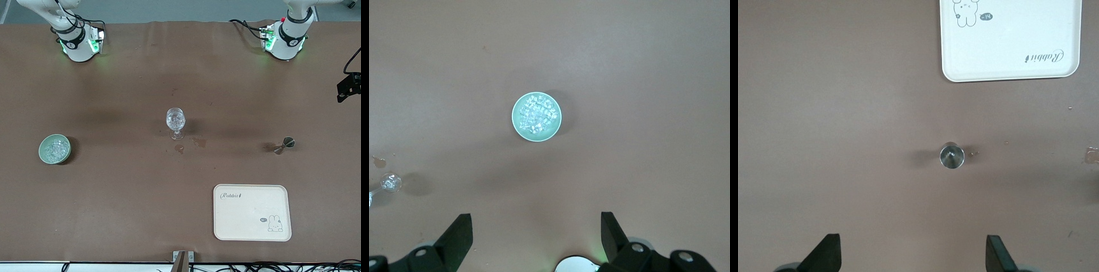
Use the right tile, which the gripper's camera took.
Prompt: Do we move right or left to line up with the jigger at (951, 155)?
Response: right

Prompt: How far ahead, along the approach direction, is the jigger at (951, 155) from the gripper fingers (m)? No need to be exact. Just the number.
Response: 0.42

